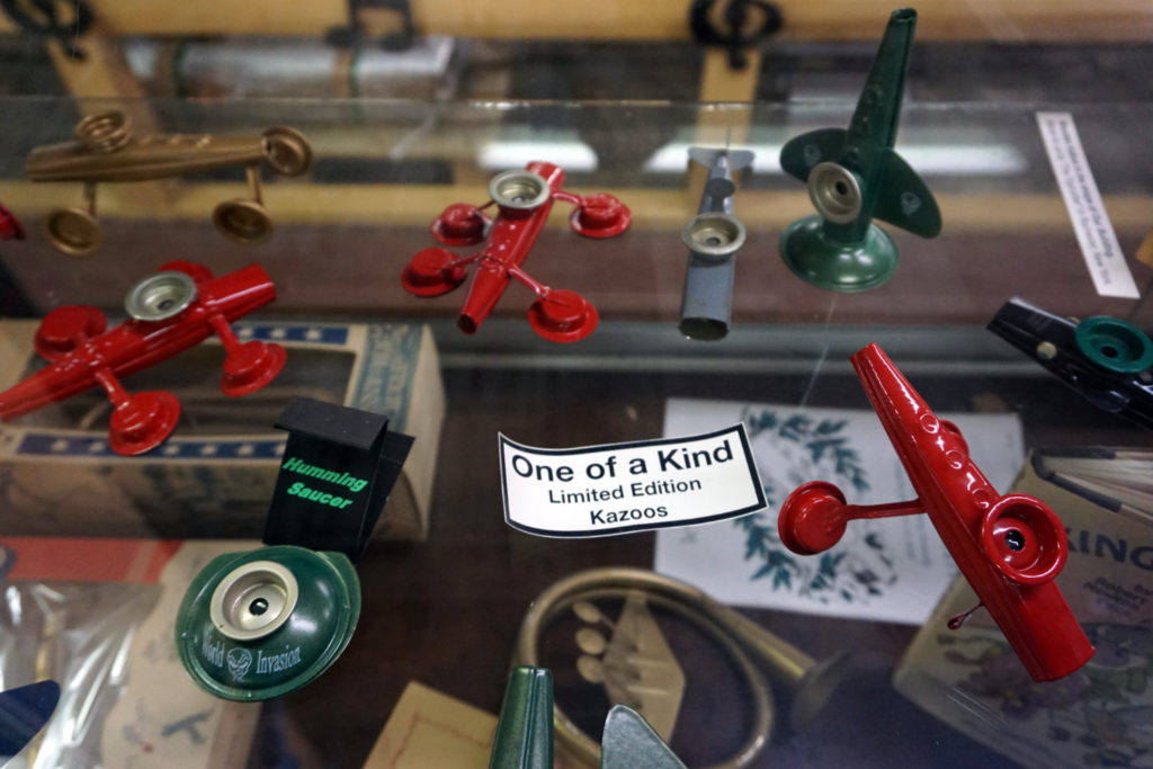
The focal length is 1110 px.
The straight-line distance between the white card with leaf print at (865, 477) and the price tag card at (629, 484) is 9.8 cm.
The estimated length of the red airplane-shaped kazoo at (963, 525) is 11.8 cm.
From the image, the width of the green kazoo cap at (267, 619) is estimated at 6.3 cm.
At its longest, the white card with leaf print at (865, 477) measures roughly 13.1 cm.
The bigger of the two, the price tag card at (629, 484) or the gold brass airplane kazoo at (160, 160), is the gold brass airplane kazoo.
